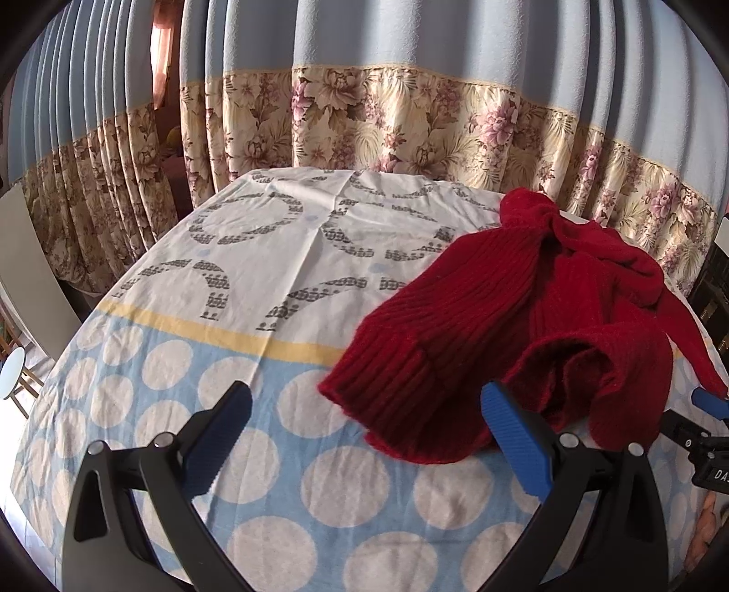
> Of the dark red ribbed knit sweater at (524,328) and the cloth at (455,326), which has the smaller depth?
The cloth is the nearer one.
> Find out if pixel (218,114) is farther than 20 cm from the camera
yes
